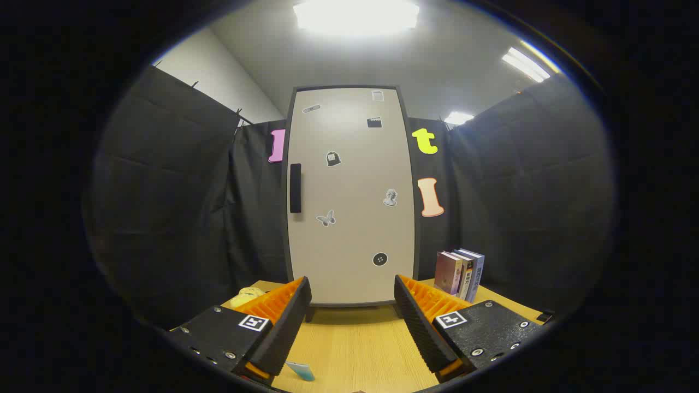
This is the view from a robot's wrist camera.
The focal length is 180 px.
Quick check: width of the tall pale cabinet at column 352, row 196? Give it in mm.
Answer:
About 338 millimetres
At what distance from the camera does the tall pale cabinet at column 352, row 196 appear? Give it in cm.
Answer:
About 46.1 centimetres
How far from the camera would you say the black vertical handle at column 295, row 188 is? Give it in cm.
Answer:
About 44.7 centimetres
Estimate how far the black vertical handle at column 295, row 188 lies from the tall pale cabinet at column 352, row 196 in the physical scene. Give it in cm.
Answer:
About 15.1 centimetres
